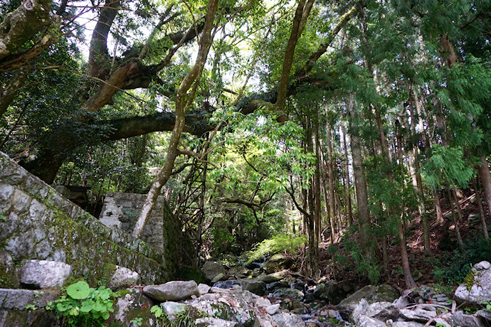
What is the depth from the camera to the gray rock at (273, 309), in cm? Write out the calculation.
Edges: (266, 312), (280, 305)
Real size across the view ≈ 25.4 cm
Size in pixels = √((280 - 266)² + (312 - 305)²) = 16 px
Focal length ≈ 260 px
Distance = focal length · real size / size in pixels = 260 · 25.4 / 16 = 412.8 cm
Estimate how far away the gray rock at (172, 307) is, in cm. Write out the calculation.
Edges: (162, 309), (186, 305)
Real size across the view ≈ 25.0 cm
Size in pixels = √((186 - 162)² + (309 - 305)²) = 24 px
Distance = focal length · real size / size in pixels = 260 · 25.0 / 24 = 270.8 cm
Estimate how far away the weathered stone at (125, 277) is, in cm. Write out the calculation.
Edges: (110, 279), (139, 279)
Real size across the view ≈ 33.1 cm
Size in pixels = 139 - 110 = 29 px
Distance = focal length · real size / size in pixels = 260 · 33.1 / 29 = 296.8 cm
